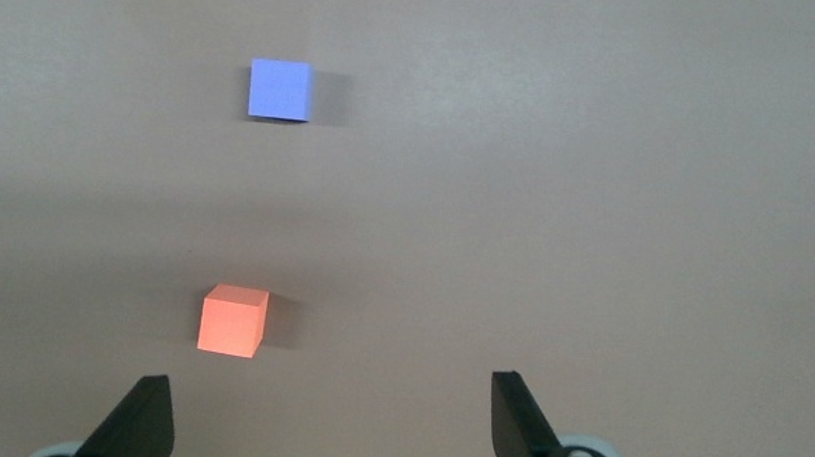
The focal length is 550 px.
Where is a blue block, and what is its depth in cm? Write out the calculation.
Pixel: (282, 83)
Edge pixels: (250, 87), (309, 92)
Span in the image = sqrt((309 - 250)^2 + (92 - 87)^2) = 59 px
Real span ≈ 6.3 cm
Distance = focal length * real span / span in the image = 550 * 6.3 / 59 = 58.7 cm
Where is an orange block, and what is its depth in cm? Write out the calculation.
Pixel: (234, 310)
Edge pixels: (227, 354), (238, 287)
Span in the image = sqrt((238 - 227)^2 + (354 - 287)^2) = 68 px
Real span ≈ 7.6 cm
Distance = focal length * real span / span in the image = 550 * 7.6 / 68 = 61.5 cm
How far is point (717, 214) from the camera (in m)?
0.642
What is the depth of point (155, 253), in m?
0.657
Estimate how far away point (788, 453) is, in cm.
67.4
